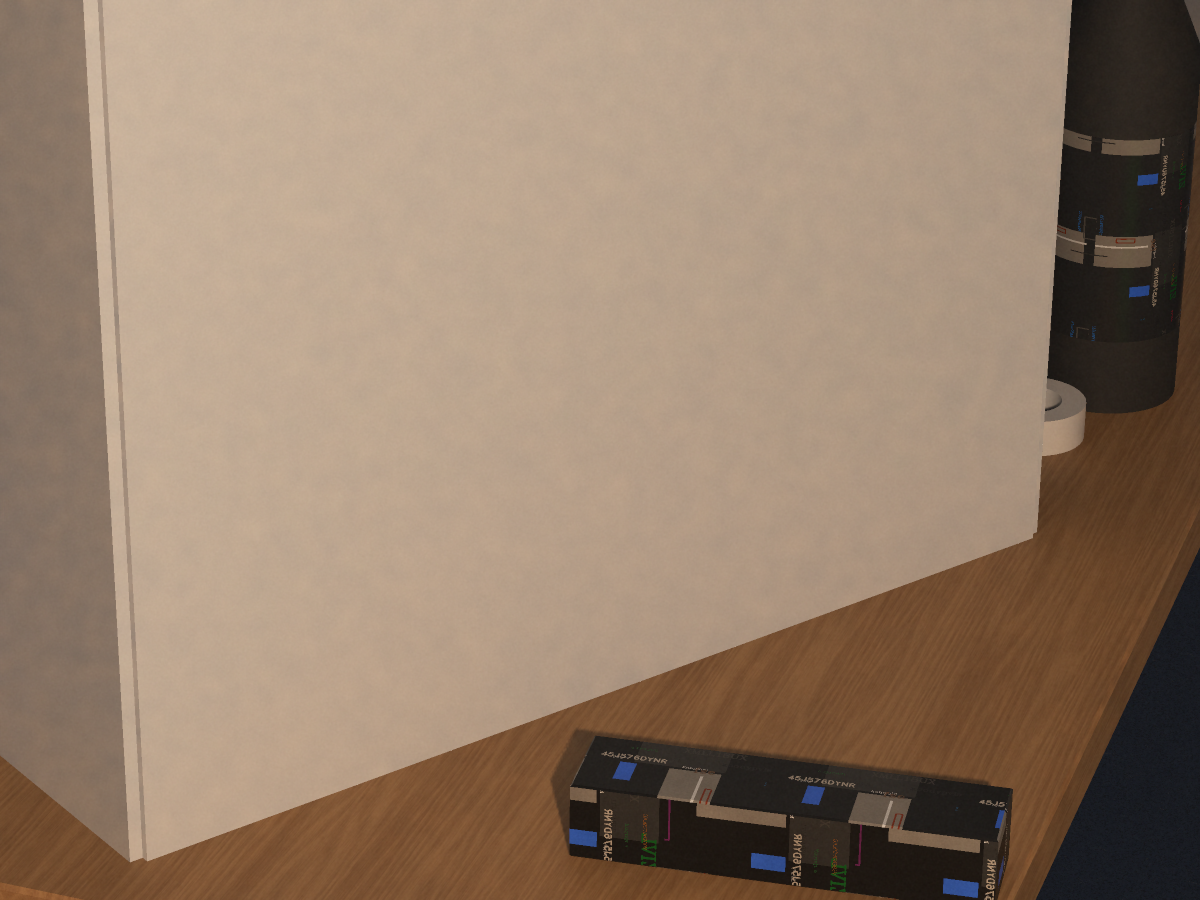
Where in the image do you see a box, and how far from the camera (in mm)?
[789,822], 1461 mm

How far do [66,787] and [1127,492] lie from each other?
574mm

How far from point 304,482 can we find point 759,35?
0.272m

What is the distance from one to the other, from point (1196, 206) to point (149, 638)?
912mm

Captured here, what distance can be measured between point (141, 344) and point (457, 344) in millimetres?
152

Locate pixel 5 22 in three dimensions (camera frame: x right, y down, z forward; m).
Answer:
(-0.225, -0.162, 1.384)

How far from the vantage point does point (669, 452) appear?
158.8cm

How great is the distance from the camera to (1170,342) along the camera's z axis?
1.889 metres

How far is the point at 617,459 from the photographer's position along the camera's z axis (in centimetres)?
157.0

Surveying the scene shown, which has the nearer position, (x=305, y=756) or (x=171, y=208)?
(x=171, y=208)

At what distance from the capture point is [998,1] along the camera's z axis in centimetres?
161.6

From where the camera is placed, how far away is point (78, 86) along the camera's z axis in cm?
134.9

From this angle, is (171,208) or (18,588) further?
(18,588)

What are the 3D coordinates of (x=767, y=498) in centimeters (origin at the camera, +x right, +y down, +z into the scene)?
(7.5, 2.2, 163.6)

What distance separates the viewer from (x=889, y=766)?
5.119 ft

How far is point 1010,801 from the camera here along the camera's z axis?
1.474 metres

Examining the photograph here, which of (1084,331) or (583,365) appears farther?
(1084,331)

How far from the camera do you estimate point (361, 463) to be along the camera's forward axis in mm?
1483
